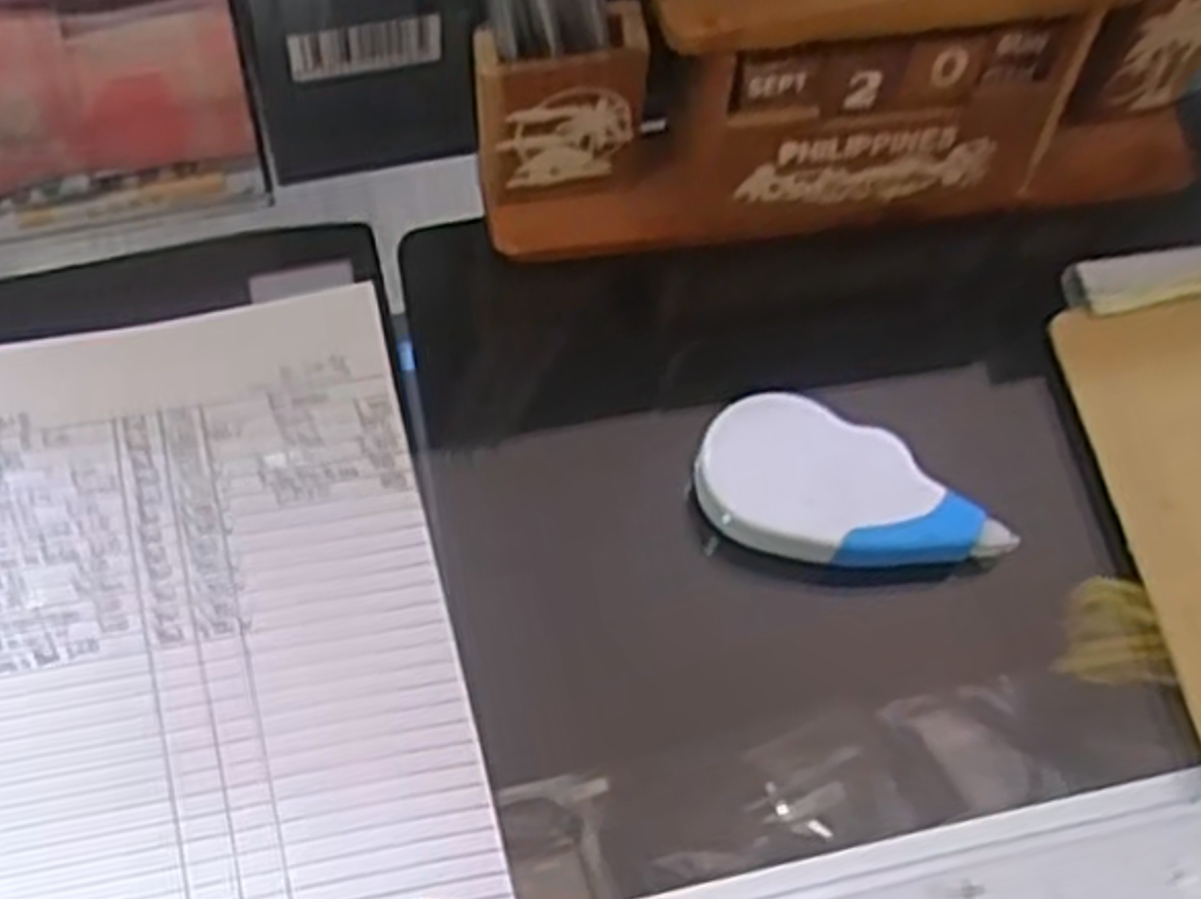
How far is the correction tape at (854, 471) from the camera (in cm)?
38.8
